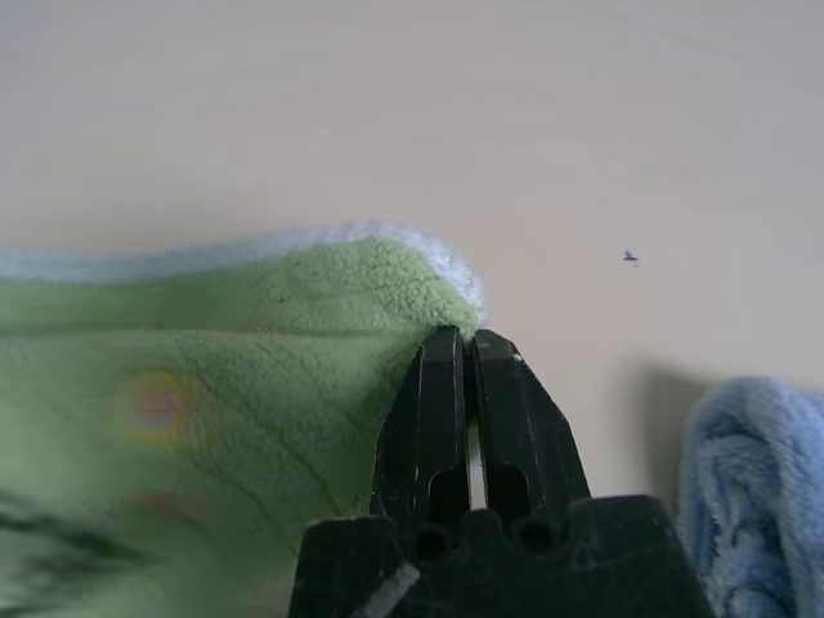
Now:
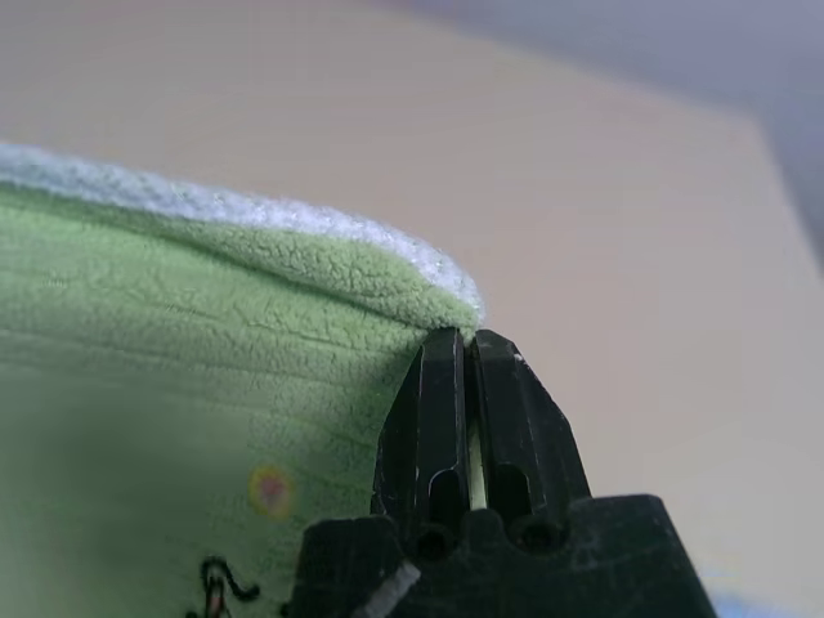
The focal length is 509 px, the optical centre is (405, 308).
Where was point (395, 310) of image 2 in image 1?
moved
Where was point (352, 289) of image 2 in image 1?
moved
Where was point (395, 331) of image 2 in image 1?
moved
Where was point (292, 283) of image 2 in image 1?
moved
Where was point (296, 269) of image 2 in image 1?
moved
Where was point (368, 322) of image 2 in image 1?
moved
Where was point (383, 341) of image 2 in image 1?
moved
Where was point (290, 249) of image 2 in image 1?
moved
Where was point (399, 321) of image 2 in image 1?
moved
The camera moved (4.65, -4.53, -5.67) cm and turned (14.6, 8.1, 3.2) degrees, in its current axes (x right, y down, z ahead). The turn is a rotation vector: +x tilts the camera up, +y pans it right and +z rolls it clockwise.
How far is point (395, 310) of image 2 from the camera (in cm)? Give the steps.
Match in image 1: it moved, so can't triangulate
Depth ≈ 12.7 cm
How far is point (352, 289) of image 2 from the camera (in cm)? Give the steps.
Match in image 1: it moved, so can't triangulate
Depth ≈ 12.7 cm
